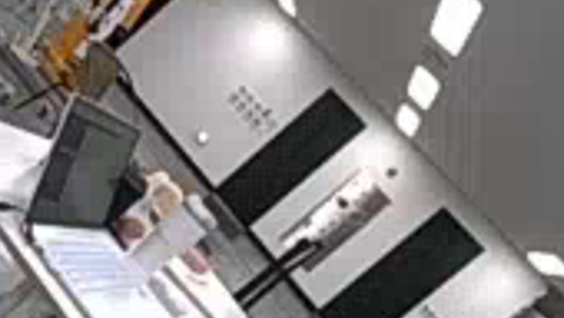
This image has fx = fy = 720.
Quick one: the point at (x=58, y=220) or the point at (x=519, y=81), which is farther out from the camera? the point at (x=519, y=81)
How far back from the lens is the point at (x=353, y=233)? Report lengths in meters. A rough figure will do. approximately 9.5 meters
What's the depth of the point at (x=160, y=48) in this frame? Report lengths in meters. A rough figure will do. approximately 8.7 meters
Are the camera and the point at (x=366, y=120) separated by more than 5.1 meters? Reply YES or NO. YES
